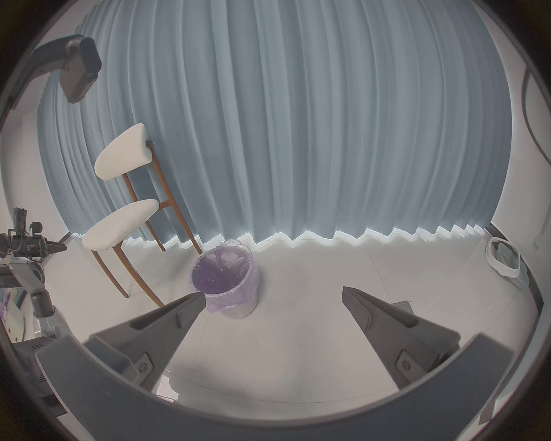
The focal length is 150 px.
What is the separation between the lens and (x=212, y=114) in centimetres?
56.5

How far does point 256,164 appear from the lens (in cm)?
69.1

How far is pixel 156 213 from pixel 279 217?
811 mm

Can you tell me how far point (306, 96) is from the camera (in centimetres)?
49.4

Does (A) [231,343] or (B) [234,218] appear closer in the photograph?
(A) [231,343]

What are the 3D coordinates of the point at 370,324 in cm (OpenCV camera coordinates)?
(5.2, 5.6, 6.2)

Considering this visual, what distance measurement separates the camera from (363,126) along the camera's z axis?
1.700ft

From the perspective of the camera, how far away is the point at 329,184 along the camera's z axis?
681 millimetres

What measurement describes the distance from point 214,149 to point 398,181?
3.130ft

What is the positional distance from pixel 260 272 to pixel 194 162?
0.68 metres

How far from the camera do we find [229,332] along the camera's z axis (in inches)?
19.41

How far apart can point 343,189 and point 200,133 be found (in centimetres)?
75.9

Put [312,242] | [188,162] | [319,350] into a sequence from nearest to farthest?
[319,350] → [188,162] → [312,242]

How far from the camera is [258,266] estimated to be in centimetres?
77.5

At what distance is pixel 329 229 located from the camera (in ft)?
2.74

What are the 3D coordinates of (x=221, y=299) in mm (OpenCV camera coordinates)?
(-161, 235, 395)

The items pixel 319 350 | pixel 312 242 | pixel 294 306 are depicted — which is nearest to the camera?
pixel 319 350

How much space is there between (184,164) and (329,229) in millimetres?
886

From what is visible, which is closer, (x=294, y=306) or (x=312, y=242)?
(x=294, y=306)

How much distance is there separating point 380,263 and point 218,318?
0.86m

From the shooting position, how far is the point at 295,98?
0.50 meters

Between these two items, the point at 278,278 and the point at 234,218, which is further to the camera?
the point at 234,218

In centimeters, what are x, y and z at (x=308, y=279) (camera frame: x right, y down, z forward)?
(16.2, 28.2, 67.7)
